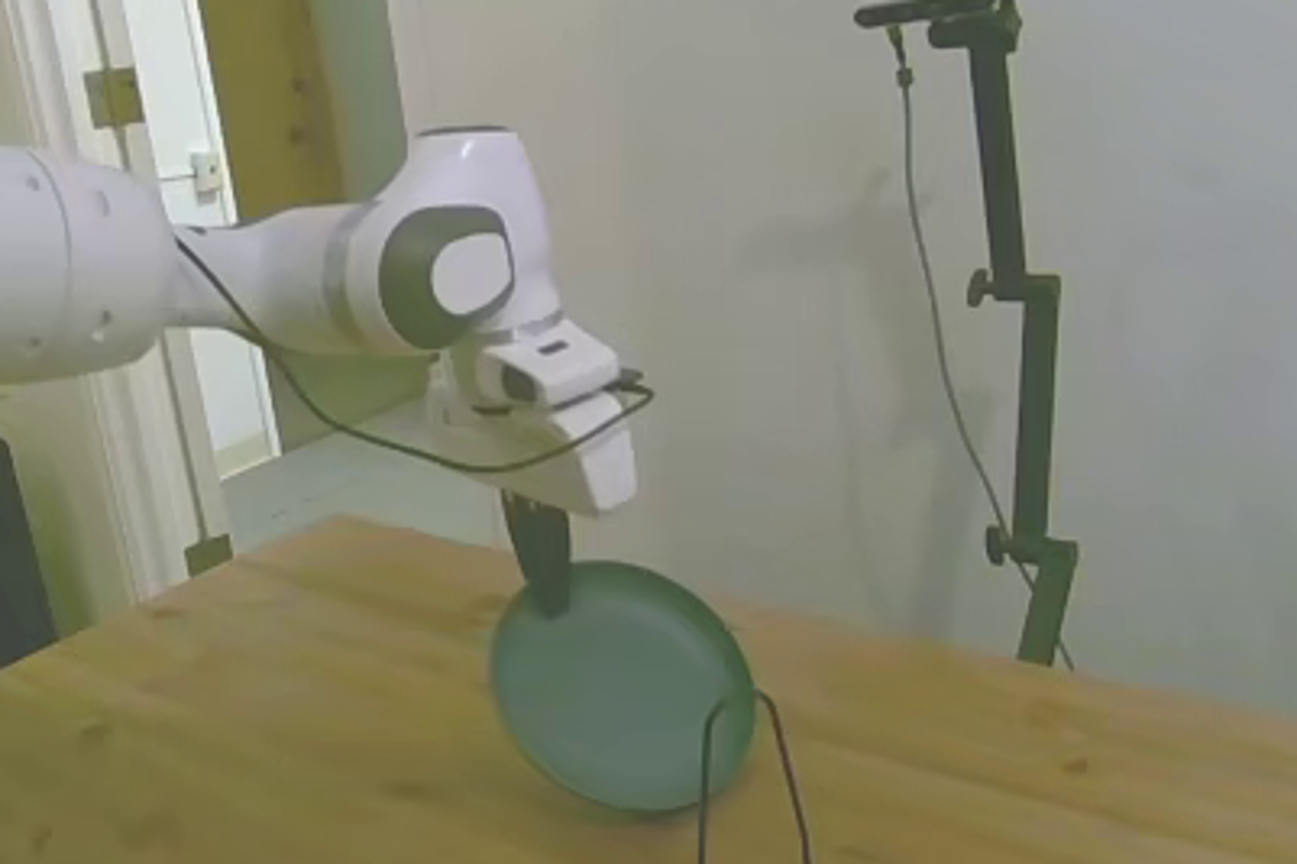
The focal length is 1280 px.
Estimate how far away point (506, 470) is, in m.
0.893
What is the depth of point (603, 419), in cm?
81.6
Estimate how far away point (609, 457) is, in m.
0.816
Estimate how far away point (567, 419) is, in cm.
80.5
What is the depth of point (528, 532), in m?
0.913
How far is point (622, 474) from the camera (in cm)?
82.3
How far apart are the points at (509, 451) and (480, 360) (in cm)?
8.0
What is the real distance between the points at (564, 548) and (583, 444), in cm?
13.1
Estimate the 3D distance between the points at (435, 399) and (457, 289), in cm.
19.9
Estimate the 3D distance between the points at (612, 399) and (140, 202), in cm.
34.3
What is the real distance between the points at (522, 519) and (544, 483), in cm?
6.4
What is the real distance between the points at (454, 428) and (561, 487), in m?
0.127
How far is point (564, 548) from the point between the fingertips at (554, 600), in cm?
4.7
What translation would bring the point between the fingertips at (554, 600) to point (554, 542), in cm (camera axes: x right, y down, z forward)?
-0.1, -4.6, -2.9
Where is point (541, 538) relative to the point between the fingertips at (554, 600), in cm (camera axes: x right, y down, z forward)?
-1.0, -4.9, -3.4
